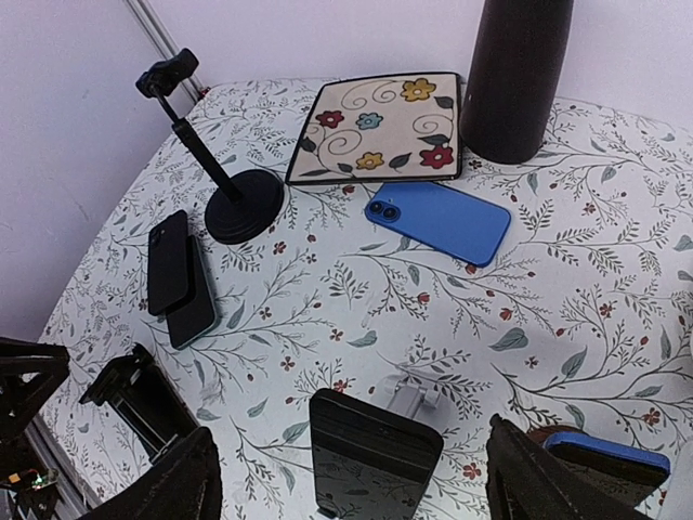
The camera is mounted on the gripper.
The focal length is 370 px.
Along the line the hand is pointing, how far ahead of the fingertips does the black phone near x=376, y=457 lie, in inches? 2.0 inches.
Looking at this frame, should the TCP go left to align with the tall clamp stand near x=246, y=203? Yes.
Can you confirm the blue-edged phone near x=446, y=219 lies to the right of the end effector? Yes.
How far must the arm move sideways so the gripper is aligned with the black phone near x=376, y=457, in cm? Right by 1.4 centimeters.
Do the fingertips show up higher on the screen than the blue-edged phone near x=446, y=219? No.
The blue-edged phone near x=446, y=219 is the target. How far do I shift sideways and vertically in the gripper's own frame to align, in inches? Right by 3.9 inches, down by 1.2 inches.
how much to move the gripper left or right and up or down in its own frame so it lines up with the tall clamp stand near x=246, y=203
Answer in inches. Left by 4.9 inches, down by 1.6 inches.
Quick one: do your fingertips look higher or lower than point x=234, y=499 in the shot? Higher.
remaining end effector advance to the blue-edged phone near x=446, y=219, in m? 0.282 meters.
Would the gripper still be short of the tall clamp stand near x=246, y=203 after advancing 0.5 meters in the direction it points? No.
